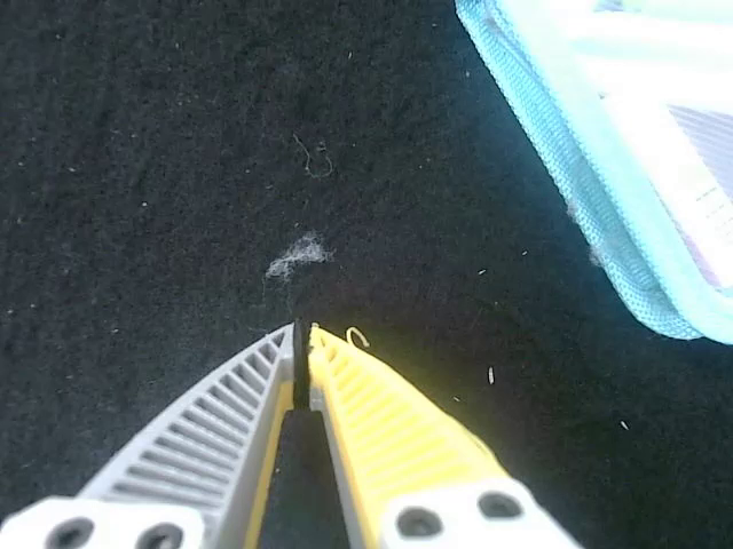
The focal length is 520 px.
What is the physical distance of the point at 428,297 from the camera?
18.2 cm

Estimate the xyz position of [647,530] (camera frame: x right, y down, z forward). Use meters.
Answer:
(0.101, 0.090, 0.178)

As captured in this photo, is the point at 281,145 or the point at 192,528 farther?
the point at 281,145

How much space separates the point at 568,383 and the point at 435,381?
1.84 inches

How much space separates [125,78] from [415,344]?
139mm

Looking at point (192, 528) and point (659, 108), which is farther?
point (659, 108)

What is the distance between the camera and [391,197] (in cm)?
18.6

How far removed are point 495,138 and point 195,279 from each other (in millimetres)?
118

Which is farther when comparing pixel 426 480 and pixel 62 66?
pixel 62 66

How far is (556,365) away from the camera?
0.597ft

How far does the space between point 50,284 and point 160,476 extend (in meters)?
0.12

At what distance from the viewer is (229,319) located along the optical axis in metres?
0.18

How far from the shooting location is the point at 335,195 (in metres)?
0.18

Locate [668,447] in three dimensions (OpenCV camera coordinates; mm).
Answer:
(109, 62, 181)

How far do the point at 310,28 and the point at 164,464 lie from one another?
0.522ft

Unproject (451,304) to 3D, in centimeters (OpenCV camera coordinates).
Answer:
(3.4, 1.3, 18.2)

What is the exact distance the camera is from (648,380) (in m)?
0.18

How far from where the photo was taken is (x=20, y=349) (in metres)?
0.17

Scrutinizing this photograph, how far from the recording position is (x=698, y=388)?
0.601ft

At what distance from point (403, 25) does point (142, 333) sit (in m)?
0.14

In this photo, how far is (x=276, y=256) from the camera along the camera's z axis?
0.594 feet
